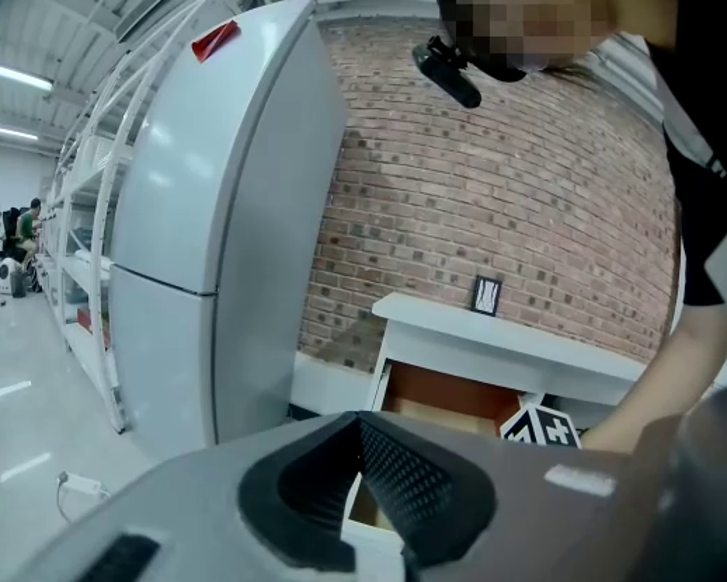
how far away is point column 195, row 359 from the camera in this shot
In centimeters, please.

35.4

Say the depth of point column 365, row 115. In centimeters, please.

86.7

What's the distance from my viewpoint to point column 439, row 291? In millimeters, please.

853

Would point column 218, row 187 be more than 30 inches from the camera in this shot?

no

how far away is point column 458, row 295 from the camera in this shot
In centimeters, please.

84.0

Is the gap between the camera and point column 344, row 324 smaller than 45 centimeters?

no

